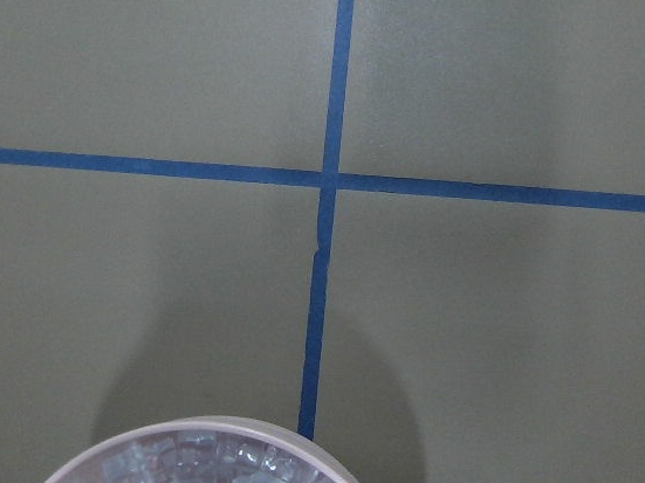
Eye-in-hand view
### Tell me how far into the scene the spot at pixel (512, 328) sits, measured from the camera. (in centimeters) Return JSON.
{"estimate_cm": 32}

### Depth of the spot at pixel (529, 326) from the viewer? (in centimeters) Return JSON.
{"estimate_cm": 32}

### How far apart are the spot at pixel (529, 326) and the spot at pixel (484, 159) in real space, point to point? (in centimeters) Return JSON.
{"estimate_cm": 10}

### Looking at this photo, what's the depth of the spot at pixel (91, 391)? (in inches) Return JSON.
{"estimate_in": 14}

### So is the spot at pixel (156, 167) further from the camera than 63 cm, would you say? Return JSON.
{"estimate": false}

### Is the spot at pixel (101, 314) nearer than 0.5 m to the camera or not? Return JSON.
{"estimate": true}

